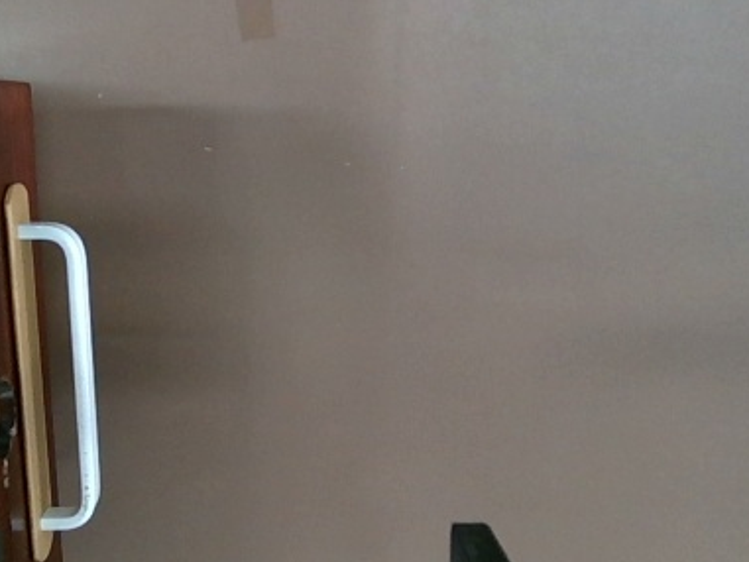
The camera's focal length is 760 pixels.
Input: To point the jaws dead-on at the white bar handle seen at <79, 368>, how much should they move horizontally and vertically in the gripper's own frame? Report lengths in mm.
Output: 91 millimetres left, 44 millimetres down.
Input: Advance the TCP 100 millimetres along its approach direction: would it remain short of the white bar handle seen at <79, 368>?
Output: Yes.
